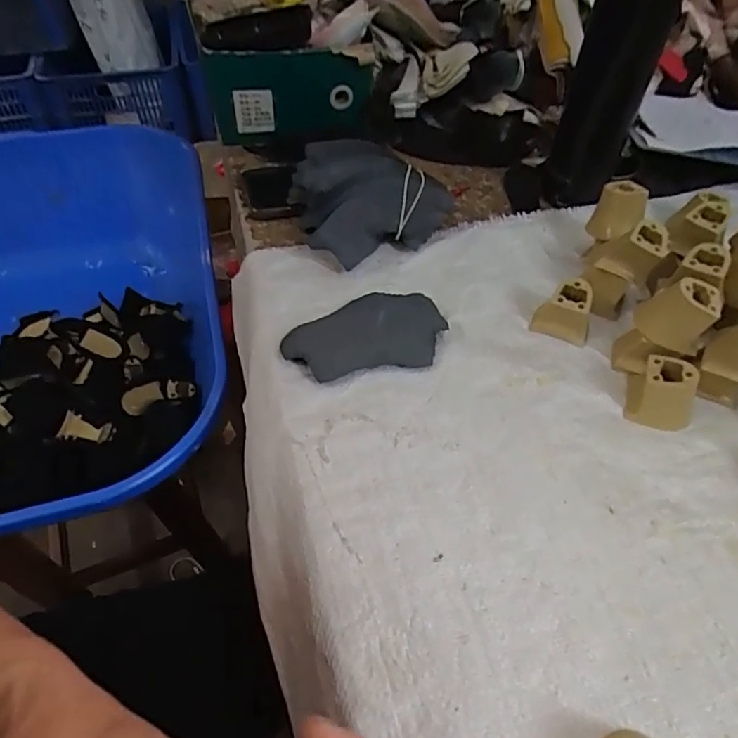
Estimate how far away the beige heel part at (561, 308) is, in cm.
42.3
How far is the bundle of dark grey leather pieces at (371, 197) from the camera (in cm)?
48.3
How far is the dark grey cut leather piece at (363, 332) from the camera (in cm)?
41.1
